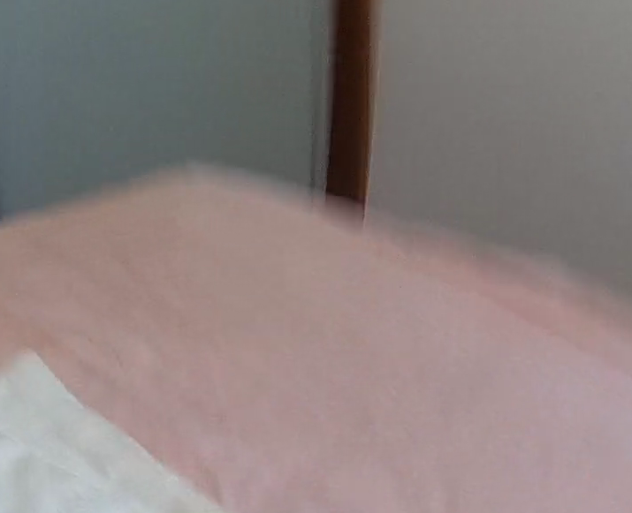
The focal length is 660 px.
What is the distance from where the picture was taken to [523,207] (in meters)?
1.207

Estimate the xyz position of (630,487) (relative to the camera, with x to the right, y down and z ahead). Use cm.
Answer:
(14.5, 9.3, 25.7)

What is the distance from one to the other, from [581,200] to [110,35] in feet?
2.725

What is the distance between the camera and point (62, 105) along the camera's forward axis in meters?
0.900

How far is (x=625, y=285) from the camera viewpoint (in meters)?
1.108

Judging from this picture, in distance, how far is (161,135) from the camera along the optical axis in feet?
3.478

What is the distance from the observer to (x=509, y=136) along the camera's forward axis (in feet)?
3.897

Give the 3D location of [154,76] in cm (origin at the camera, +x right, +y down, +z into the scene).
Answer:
(-24.6, -29.8, 101.3)

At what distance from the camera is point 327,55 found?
52.61 inches

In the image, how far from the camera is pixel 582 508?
0.244 meters

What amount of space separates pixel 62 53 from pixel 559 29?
81.7 cm

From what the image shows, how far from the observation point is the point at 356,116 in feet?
4.548

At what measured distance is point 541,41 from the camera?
1.094 m

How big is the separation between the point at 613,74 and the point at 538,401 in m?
0.910

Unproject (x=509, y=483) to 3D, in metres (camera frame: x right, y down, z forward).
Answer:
(0.084, 0.090, 0.256)

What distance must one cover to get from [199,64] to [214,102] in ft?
0.260

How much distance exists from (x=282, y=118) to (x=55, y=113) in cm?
50.4

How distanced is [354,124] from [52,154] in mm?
683
